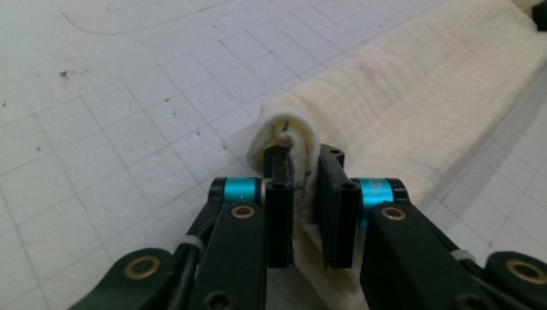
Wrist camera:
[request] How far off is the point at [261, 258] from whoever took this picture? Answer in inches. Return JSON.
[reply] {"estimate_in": 2.2}
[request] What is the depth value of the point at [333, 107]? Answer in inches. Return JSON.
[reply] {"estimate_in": 5.2}
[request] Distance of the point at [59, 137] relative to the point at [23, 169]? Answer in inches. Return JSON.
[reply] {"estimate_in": 0.7}
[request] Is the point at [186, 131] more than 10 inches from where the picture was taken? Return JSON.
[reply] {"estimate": false}
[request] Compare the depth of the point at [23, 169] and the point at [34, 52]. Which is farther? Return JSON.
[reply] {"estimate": "point at [34, 52]"}
